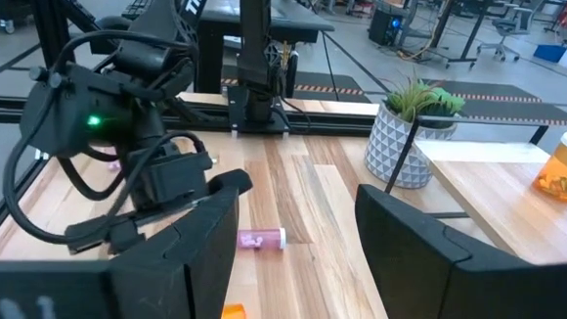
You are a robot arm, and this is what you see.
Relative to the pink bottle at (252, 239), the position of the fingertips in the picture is higher.
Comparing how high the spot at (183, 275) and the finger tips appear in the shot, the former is lower.
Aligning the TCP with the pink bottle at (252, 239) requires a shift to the left.
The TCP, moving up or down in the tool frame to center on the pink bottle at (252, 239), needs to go 212 mm down.
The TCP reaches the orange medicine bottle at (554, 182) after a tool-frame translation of 302 mm to the right, 107 mm down and 216 mm forward.
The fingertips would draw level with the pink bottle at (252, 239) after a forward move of 254 mm.
